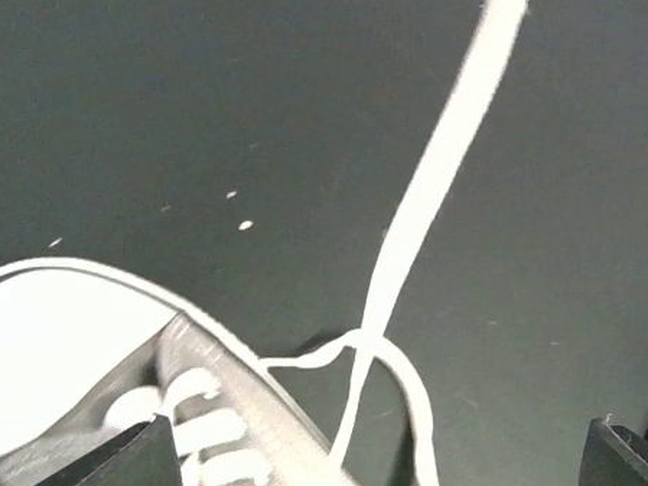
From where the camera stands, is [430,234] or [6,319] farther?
[430,234]

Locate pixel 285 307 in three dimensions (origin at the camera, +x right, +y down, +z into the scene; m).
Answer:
(-0.017, 0.030, 0.262)

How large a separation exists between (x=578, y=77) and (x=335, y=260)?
276mm

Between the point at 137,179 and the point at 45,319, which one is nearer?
the point at 45,319

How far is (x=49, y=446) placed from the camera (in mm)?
171

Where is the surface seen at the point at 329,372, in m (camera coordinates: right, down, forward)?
(0.003, 0.058, 0.254)

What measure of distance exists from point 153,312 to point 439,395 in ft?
0.457

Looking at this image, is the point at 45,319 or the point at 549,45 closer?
the point at 45,319

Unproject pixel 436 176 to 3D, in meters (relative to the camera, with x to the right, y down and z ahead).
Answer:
(0.066, -0.039, 0.329)

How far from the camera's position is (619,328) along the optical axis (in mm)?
324

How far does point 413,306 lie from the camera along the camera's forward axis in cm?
28.4

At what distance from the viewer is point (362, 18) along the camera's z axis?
37.0cm

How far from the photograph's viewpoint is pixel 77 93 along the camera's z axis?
10.93 inches

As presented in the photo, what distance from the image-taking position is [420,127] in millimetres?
343

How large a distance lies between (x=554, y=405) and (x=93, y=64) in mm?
290

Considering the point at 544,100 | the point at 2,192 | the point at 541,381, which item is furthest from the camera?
the point at 544,100

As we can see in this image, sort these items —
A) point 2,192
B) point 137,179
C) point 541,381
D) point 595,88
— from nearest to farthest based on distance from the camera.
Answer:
point 2,192, point 137,179, point 541,381, point 595,88

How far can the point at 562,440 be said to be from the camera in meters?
0.277

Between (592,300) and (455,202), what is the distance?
0.103m

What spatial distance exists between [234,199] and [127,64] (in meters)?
0.089

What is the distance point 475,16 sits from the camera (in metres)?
0.416

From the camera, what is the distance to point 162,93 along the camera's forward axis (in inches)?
11.55

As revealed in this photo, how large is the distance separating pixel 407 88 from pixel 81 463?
31.7cm
